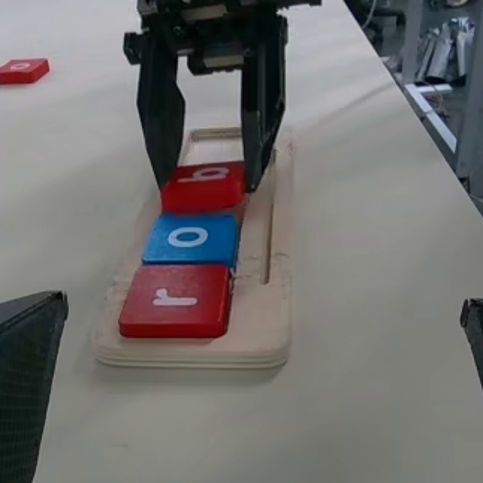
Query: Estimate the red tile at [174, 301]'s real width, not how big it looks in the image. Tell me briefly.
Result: The red tile at [174, 301]: about 1.3 inches.
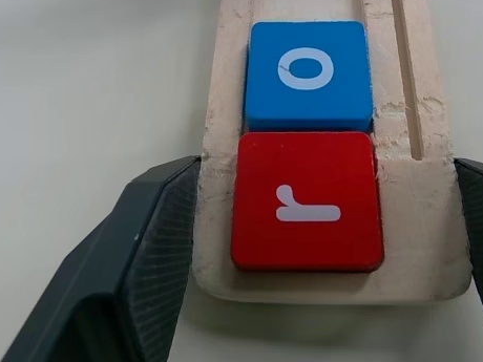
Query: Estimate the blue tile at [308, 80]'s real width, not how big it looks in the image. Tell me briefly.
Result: The blue tile at [308, 80]: about 1.3 inches.
